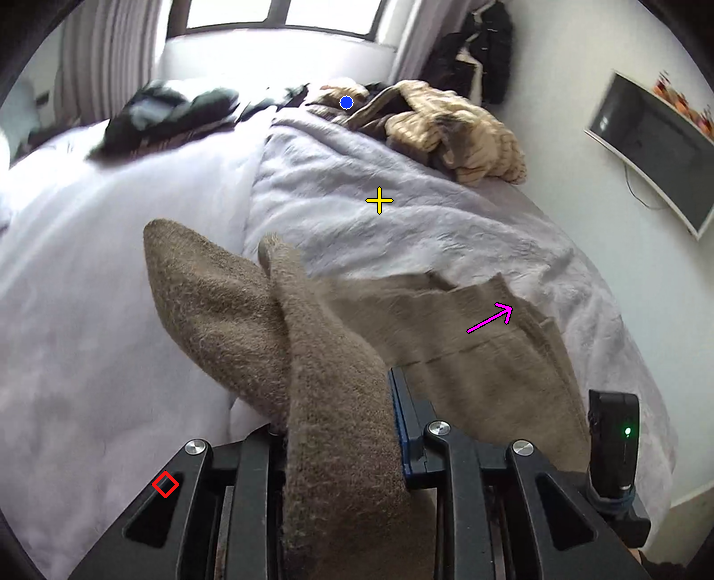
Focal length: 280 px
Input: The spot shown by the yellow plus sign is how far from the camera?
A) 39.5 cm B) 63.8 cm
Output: A)
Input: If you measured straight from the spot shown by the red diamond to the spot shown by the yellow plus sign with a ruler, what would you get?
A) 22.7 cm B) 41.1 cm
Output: B)
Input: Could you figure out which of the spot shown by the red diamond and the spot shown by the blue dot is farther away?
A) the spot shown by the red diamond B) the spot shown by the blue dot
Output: B)
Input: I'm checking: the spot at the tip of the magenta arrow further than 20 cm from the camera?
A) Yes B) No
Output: A)
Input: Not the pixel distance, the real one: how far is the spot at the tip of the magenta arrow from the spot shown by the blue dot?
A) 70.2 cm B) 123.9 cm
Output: A)
